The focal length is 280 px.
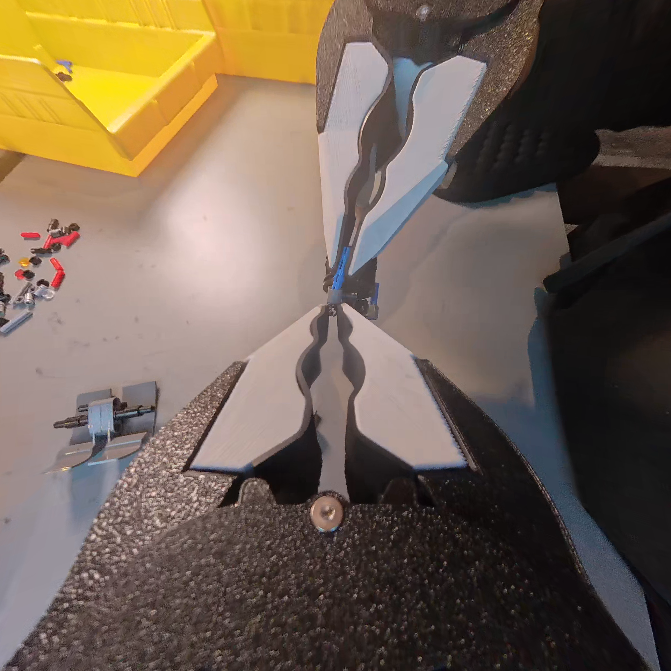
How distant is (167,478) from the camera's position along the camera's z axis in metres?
0.061

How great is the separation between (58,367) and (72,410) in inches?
1.60

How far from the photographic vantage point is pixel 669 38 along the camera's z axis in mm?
190

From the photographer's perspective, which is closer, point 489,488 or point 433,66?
point 489,488

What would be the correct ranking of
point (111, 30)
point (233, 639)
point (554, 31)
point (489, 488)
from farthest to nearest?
point (111, 30)
point (554, 31)
point (489, 488)
point (233, 639)

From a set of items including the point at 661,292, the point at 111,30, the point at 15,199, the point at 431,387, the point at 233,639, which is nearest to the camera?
the point at 233,639

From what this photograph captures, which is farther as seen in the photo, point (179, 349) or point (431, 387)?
point (179, 349)

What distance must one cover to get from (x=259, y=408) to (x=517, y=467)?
65mm

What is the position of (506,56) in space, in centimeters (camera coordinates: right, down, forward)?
(6.9, -11.4, 11.4)

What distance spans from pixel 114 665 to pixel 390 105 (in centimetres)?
19.4

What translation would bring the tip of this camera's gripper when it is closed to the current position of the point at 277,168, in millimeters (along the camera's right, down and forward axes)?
(-62, -164, 149)

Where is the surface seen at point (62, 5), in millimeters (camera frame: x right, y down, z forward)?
(-337, -408, 348)

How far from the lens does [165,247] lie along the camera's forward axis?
262mm

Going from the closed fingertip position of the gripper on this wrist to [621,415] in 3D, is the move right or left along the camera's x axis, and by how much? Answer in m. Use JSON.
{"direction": "right", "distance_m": 0.152}

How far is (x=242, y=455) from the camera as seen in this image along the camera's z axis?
66 millimetres

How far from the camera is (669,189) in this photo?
0.201 m

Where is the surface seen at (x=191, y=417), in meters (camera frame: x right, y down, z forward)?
(-0.039, 0.022, 0.075)

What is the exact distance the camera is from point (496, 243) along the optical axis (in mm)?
248

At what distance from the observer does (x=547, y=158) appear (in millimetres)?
263

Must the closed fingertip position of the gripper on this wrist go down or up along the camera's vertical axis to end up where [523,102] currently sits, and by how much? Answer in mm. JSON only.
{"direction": "up", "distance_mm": 176}

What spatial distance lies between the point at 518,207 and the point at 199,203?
0.311m

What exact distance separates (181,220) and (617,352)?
352mm

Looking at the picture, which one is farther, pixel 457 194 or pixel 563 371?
pixel 457 194

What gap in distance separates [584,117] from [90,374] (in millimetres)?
447

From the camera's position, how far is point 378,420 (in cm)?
7.5

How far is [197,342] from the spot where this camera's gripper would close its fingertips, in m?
0.129

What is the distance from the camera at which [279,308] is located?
0.230 metres
